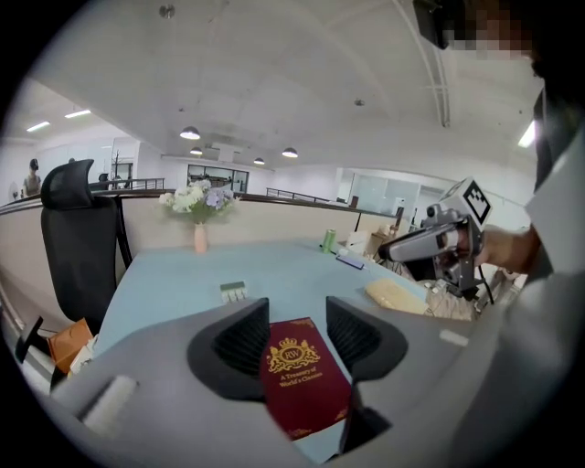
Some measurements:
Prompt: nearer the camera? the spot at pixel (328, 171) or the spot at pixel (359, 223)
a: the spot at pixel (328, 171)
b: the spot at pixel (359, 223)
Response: b

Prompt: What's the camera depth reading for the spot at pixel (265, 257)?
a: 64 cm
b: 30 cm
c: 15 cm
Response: a

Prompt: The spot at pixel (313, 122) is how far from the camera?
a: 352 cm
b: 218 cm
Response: a

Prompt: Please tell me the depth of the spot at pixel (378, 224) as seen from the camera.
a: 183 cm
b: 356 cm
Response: a

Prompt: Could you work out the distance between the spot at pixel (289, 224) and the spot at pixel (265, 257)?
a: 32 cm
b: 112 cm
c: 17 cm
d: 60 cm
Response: a

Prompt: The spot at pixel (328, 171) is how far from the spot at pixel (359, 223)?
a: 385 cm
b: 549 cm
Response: a

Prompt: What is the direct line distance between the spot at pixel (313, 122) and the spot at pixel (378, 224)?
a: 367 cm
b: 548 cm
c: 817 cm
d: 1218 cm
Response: a

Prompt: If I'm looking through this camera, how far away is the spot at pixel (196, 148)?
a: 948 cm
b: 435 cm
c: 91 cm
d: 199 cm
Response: b

